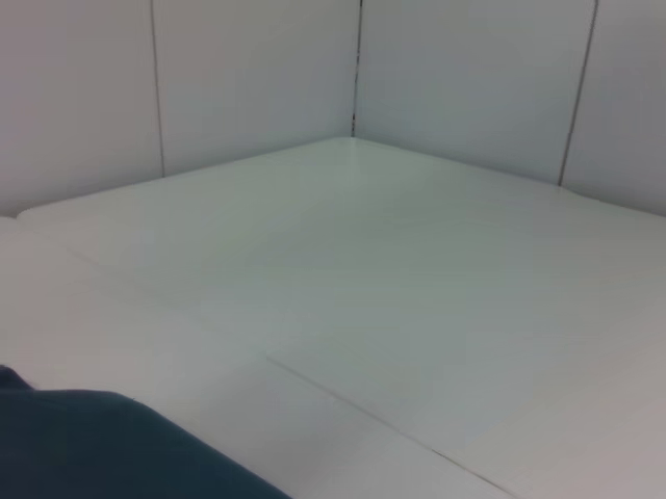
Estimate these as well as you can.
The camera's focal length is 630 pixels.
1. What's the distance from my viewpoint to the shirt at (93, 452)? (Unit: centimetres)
33.7cm from the camera.
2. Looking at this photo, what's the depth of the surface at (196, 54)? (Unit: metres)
Roughly 0.833m from the viewpoint.
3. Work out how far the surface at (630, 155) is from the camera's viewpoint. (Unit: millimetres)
It's about 822mm away.
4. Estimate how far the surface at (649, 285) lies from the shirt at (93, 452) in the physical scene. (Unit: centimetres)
The distance is about 51.0cm.
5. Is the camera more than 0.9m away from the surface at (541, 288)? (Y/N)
N.
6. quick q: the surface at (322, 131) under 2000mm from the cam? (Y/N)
Y.
